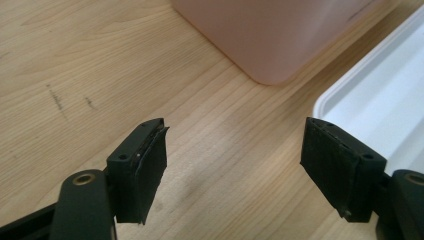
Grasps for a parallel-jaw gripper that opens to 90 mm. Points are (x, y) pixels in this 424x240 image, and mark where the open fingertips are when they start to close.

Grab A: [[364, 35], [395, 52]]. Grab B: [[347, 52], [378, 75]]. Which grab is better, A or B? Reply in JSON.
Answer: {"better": "B", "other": "off_balance"}

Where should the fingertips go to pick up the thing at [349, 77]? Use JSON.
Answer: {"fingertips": [[340, 62], [367, 83]]}

